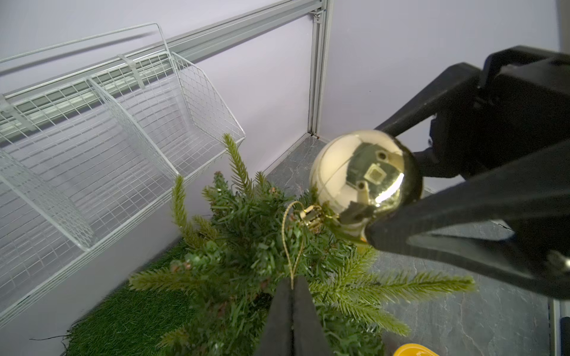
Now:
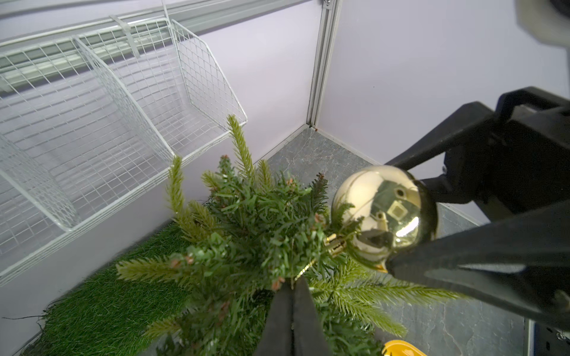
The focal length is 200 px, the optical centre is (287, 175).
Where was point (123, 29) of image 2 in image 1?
[129, 65]
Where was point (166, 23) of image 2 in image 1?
[166, 56]
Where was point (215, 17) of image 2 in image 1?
[211, 45]
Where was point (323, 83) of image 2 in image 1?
[320, 92]
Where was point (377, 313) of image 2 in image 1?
[379, 313]
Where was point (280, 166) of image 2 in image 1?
[284, 176]
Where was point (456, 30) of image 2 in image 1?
[443, 30]
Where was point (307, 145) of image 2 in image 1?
[310, 153]
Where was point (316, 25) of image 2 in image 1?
[309, 39]
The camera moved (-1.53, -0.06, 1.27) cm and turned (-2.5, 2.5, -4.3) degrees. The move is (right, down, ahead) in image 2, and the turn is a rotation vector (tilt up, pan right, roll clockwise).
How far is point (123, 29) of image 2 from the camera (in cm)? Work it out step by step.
In image 1: (129, 65)
Lens distortion: small, but non-square pixels can throw off triangulation
Estimated depth ≈ 24.8 cm
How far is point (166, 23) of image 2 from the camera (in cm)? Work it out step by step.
In image 1: (166, 56)
Lens distortion: small, but non-square pixels can throw off triangulation
Estimated depth ≈ 28.2 cm
